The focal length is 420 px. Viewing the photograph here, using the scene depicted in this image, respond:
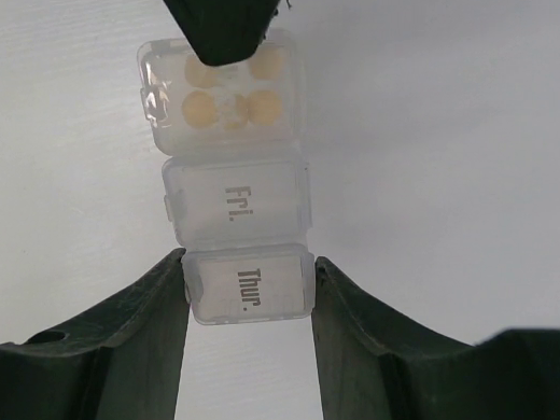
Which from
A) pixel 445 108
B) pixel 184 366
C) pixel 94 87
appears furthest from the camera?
pixel 184 366

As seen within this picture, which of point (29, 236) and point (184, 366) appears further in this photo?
point (184, 366)

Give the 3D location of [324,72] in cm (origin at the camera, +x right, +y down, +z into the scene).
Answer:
(2.5, -7.8, 24.2)

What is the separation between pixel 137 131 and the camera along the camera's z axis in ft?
0.779

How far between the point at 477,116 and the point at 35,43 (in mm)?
257

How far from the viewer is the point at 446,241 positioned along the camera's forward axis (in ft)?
0.927

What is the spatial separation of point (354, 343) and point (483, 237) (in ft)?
0.780

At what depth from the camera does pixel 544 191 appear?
0.923 feet

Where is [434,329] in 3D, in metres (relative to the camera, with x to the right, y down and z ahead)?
(0.108, 0.084, 0.301)

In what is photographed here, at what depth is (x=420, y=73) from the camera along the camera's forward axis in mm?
249

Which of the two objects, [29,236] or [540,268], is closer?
[29,236]

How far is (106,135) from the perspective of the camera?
0.235m

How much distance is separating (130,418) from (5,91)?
21.5 cm

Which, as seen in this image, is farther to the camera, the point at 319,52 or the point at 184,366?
the point at 184,366

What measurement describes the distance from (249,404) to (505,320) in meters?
0.192

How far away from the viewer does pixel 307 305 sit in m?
0.130

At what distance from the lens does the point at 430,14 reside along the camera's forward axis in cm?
24.1

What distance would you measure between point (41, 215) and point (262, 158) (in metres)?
0.193

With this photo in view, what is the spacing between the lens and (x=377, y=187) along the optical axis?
266 mm

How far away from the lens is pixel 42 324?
262 millimetres

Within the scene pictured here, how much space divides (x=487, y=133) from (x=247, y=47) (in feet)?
0.732

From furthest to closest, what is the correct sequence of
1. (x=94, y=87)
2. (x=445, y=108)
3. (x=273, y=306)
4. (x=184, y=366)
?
(x=184, y=366) → (x=445, y=108) → (x=94, y=87) → (x=273, y=306)

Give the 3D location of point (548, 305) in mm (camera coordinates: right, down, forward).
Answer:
(191, 68, 307)
